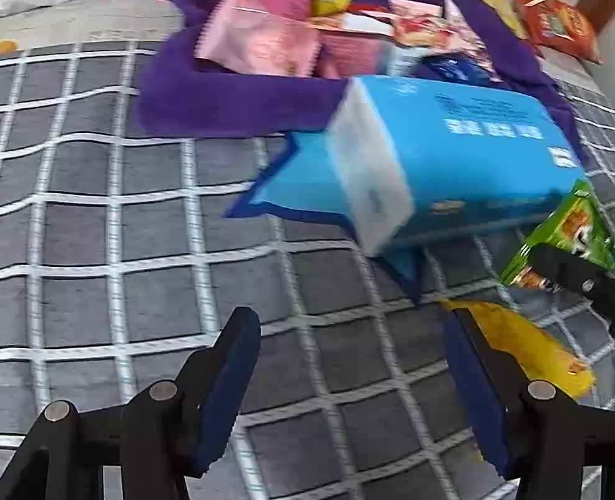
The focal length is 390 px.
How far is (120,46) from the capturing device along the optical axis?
223mm

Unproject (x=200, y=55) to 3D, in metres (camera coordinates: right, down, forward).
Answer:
(-0.066, -0.112, 0.200)

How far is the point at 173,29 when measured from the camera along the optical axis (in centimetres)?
25.6

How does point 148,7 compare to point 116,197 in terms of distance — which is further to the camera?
point 148,7

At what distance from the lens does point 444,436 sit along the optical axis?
0.16 meters

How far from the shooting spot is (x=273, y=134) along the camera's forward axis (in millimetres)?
224

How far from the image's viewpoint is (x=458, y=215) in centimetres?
17.9

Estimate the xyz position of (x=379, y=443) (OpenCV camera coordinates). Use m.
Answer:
(0.030, 0.088, 0.156)

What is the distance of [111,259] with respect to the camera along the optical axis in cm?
16.9

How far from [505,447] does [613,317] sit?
0.359ft

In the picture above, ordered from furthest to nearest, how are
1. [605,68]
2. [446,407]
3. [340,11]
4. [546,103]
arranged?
1. [605,68]
2. [546,103]
3. [340,11]
4. [446,407]

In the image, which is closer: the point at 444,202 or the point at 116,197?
the point at 444,202

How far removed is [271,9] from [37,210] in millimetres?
181

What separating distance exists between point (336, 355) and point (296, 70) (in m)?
0.16

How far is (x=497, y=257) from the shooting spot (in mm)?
224

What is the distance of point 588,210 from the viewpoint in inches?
6.11

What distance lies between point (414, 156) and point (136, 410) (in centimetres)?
15.0

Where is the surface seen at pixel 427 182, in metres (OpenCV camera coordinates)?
(0.053, -0.030, 0.163)

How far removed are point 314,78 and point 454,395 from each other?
0.620ft

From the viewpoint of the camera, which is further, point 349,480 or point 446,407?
point 446,407

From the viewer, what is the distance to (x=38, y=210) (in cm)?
16.4

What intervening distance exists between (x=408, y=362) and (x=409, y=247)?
0.06 m

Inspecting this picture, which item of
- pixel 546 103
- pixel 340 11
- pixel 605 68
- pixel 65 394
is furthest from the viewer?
pixel 605 68
